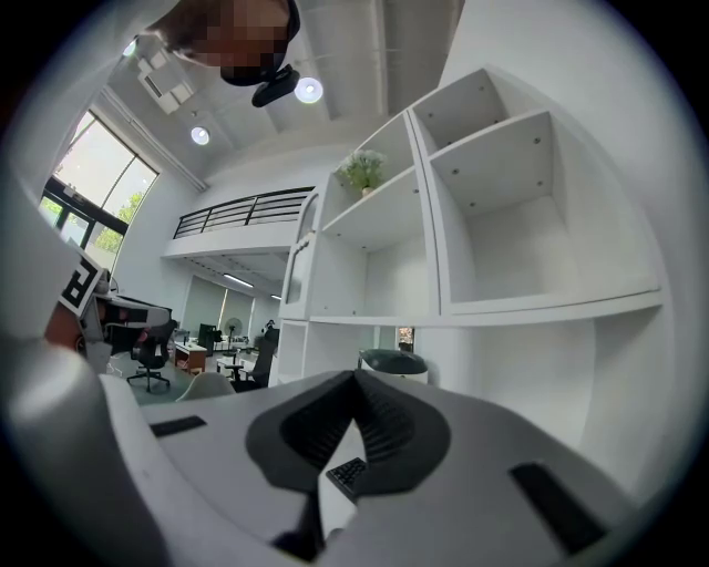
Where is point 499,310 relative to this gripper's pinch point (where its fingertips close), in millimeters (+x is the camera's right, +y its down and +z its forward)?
(176, -22, 54)

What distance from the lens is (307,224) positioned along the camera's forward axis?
0.77 m

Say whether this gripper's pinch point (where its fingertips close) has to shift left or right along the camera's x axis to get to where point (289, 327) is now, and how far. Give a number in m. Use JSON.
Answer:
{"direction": "left", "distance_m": 0.292}

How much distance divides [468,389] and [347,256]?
0.94 metres

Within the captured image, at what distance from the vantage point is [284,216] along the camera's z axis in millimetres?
2772

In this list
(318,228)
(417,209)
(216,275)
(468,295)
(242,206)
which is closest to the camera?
(468,295)

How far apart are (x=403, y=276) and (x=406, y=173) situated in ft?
1.09

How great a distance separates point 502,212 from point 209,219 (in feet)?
15.99

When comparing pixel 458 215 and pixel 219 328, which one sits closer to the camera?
pixel 458 215

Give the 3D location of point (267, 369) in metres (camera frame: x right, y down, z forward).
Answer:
(-0.940, 0.908, 1.550)

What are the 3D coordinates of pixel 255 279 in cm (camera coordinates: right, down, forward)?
(-314.4, -15.2, 477.3)

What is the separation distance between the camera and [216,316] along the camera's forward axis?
15.718 ft

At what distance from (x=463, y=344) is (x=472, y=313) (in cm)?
89.4

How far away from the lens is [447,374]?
1013mm

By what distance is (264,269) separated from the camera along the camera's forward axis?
12.825ft

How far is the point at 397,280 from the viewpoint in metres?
0.59

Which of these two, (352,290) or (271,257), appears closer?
(352,290)

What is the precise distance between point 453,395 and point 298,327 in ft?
2.48

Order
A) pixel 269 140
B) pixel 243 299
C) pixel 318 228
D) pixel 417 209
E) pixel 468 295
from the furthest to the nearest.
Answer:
pixel 243 299, pixel 269 140, pixel 318 228, pixel 417 209, pixel 468 295

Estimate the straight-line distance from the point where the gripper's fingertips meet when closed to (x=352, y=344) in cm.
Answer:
52.9

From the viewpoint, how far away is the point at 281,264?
342.2cm

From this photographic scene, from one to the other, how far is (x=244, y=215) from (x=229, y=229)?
0.45 meters

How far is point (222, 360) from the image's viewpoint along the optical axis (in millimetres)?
2073

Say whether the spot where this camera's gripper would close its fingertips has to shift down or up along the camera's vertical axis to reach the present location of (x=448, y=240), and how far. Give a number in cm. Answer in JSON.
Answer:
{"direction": "up", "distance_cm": 12.2}

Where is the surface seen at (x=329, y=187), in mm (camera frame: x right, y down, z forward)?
(-111, -411, 646)

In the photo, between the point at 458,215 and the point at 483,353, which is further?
the point at 483,353

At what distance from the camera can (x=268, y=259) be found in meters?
3.25
